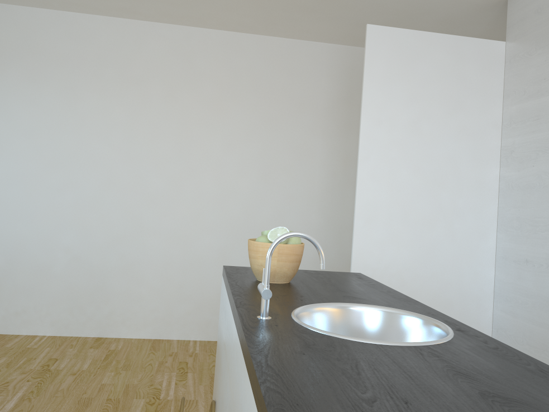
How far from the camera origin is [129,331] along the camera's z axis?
423 centimetres

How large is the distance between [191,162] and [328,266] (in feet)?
5.00

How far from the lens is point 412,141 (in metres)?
3.13

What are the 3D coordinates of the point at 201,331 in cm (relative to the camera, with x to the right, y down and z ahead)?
(-62, 107, 432)

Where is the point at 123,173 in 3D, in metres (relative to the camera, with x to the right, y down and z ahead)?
(-1.28, -0.28, 4.19)

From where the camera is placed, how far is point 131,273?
13.8ft

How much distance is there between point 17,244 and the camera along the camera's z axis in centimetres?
408

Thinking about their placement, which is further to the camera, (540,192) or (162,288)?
(162,288)

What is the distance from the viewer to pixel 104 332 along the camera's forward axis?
4.20 m

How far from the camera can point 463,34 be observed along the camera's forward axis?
395cm

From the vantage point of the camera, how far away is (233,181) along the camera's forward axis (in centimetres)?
433

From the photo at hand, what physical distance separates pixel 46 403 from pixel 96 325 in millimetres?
1322

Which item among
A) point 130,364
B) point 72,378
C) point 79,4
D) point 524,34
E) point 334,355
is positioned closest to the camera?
point 334,355

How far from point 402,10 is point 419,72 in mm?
718

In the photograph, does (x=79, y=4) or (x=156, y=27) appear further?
(x=156, y=27)

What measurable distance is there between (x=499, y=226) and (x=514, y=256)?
243mm

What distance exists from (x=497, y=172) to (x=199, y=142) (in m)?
2.38

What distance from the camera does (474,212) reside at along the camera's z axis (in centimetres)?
320

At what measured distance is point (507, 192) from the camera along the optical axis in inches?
123

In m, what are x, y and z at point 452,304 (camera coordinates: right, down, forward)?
(1.13, 0.63, 3.19)

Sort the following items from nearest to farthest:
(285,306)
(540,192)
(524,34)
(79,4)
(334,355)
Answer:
1. (334,355)
2. (285,306)
3. (540,192)
4. (524,34)
5. (79,4)

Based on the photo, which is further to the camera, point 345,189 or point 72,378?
point 345,189

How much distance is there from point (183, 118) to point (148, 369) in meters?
2.03
